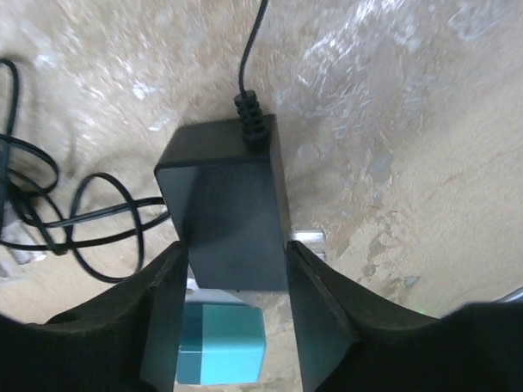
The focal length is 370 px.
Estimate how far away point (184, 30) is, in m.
0.13
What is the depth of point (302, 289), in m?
0.12
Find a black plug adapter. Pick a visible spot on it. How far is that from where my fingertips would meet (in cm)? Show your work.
Where the fingertips would meet: pixel (237, 257), depth ≈ 14.8 cm
Black plug adapter: pixel (218, 170), depth ≈ 12.6 cm
Ahead = object depth - fingertip depth = 12.6 - 14.8 = -2.2 cm
Right of the fingertips ≈ -0.6 cm
Down from the fingertips ≈ -3.3 cm
Distance = sqrt(ahead^2 + right^2 + down^2) = sqrt((-2.2)^2 + (-0.6)^2 + (-3.3)^2) = 4.0 cm
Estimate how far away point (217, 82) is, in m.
0.14
